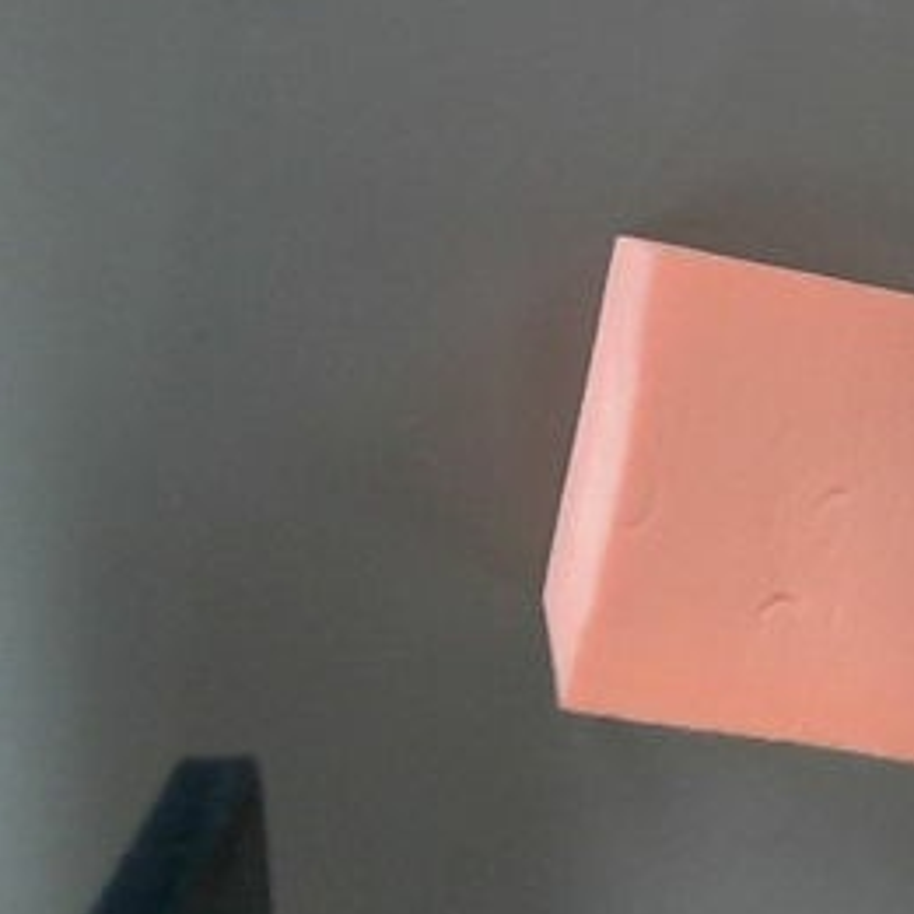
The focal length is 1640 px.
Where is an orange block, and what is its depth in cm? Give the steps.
Location: (810, 453)
Endpoints: (757, 733), (850, 284)
Size in the image = sqrt((850 - 757)**2 + (733 - 284)**2) = 459 px
Actual size ~ 6.1 cm
Depth = focal length * actual size / size in the image = 1640 * 6.1 / 459 = 21.8 cm
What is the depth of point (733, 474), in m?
0.214
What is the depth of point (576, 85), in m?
0.264
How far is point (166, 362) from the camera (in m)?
0.264
